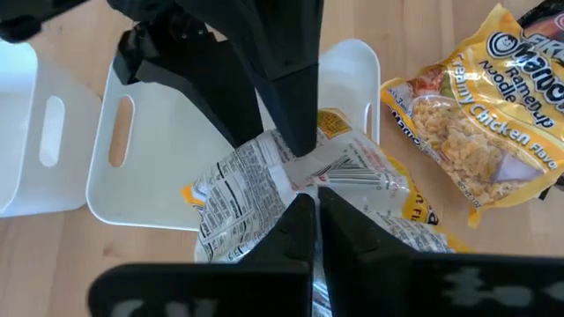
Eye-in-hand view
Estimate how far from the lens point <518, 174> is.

roughly 20.6 centimetres

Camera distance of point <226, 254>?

roughly 12.1 centimetres

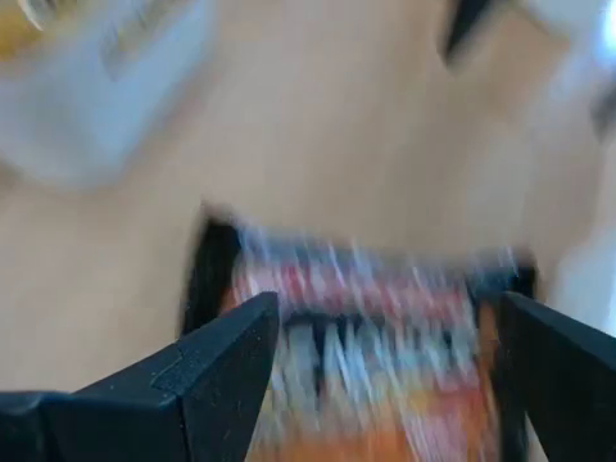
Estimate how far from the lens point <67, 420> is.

roughly 4.0 centimetres

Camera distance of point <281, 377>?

roughly 16.4 centimetres

